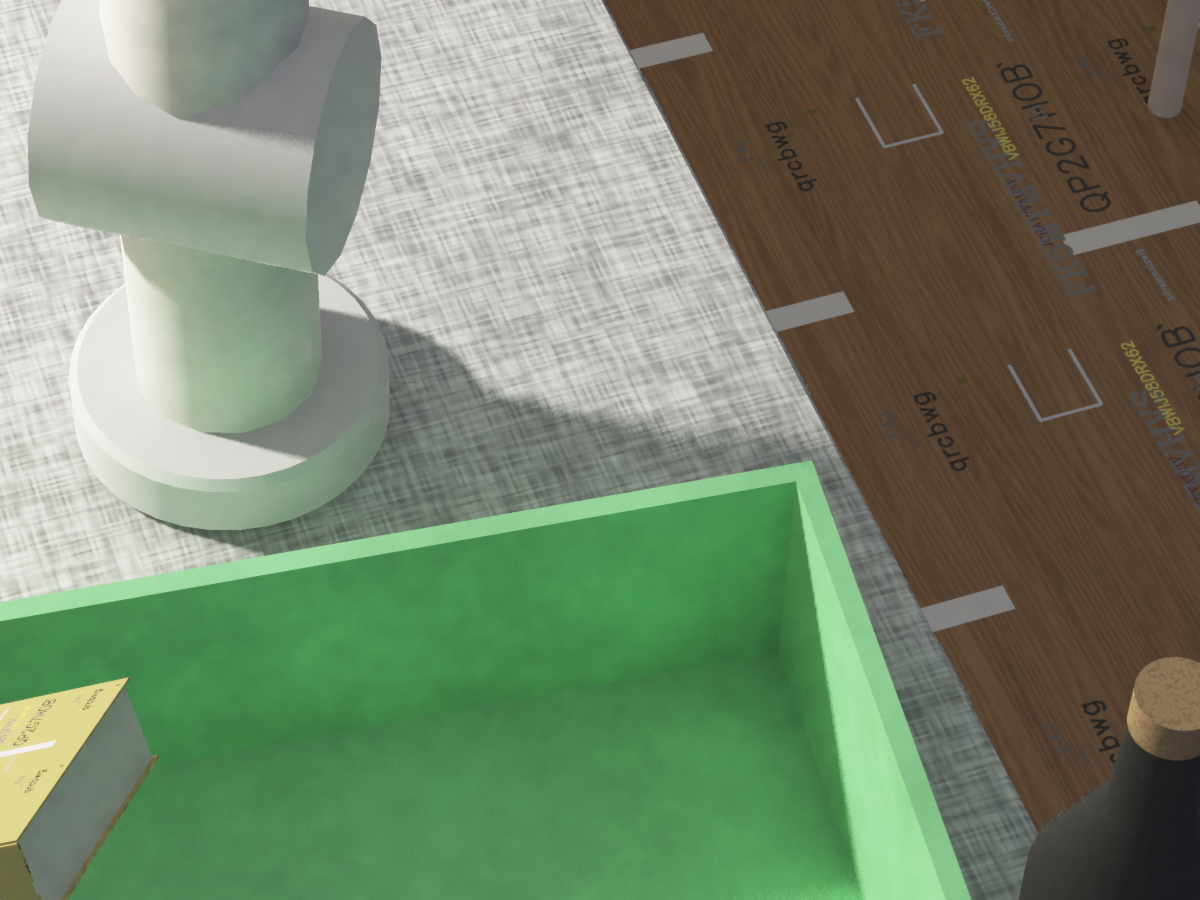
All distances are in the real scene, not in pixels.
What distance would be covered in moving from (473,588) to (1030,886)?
1.006 ft

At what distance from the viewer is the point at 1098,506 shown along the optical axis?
2.757m

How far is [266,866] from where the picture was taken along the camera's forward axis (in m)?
1.495

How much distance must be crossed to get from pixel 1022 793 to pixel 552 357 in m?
1.003

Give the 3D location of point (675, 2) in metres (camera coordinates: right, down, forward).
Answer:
(0.065, -0.384, 3.102)

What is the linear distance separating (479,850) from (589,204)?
377 millimetres

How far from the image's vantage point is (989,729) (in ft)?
8.601

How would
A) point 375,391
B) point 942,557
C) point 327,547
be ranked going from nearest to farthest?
point 327,547, point 375,391, point 942,557

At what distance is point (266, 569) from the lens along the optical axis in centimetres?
144.7

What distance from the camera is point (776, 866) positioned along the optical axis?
1501 millimetres

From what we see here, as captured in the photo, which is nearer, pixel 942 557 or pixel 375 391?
pixel 375 391

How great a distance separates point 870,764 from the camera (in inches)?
56.60

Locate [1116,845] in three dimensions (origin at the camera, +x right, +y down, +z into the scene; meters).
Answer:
(0.177, 0.135, 1.239)

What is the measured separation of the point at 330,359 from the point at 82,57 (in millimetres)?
223

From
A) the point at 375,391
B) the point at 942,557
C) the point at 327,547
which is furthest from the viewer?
the point at 942,557

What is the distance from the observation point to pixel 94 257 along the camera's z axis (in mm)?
1715

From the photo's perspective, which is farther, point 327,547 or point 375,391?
point 375,391

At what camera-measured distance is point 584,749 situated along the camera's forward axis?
1537 millimetres

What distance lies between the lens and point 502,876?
1.495 meters

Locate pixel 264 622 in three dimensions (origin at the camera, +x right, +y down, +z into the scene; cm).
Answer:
(-13.6, 7.0, 146.9)

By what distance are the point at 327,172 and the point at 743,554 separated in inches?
9.25

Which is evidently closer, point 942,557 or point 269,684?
point 269,684

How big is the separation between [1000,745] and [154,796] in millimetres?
1197
